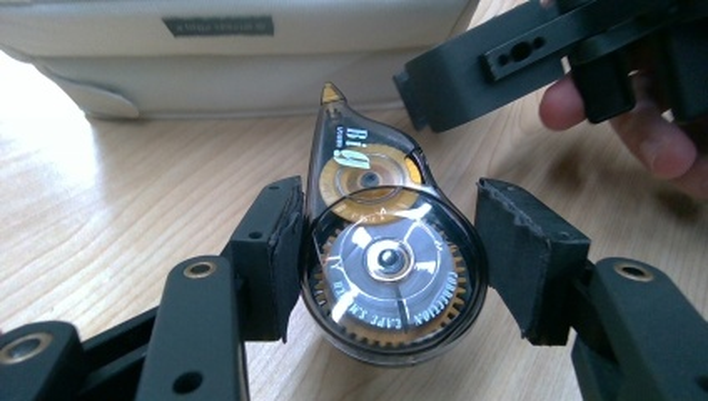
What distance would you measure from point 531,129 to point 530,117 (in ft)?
0.036

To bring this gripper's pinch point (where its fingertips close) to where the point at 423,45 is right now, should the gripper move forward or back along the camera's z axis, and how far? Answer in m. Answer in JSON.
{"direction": "forward", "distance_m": 0.060}

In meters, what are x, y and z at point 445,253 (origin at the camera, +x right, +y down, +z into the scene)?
(0.022, 0.013, 0.087)

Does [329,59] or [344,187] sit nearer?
[344,187]

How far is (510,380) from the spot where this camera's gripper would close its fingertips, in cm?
7.3

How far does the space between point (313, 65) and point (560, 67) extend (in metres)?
0.116

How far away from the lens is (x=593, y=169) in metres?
0.188

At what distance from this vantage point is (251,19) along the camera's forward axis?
5.86 inches

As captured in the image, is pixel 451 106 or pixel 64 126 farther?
pixel 64 126

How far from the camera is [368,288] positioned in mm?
81

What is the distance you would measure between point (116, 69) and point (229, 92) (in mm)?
53

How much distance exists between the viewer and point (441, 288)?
83 mm

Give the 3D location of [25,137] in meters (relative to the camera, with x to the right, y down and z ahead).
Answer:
(-0.179, -0.034, 0.196)

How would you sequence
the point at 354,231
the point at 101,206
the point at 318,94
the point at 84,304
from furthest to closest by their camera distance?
1. the point at 318,94
2. the point at 101,206
3. the point at 84,304
4. the point at 354,231

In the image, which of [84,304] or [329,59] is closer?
[84,304]

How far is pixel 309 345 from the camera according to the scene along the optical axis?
12.9 cm

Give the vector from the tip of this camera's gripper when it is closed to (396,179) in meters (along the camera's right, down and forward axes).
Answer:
(0.002, -0.008, -0.012)

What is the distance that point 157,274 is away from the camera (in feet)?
0.477

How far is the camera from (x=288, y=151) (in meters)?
0.193

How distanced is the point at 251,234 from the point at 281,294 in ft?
0.046

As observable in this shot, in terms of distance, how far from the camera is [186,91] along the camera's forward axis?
0.617 ft

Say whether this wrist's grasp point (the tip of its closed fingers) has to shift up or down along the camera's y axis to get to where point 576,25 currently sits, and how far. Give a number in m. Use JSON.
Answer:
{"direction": "up", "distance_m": 0.047}

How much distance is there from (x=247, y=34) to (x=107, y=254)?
0.364 ft

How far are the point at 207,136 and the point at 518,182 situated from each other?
0.166 m

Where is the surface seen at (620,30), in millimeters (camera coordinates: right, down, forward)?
(68, -43, 92)

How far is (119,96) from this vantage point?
0.611 feet

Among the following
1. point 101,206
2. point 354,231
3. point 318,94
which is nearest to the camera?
point 354,231
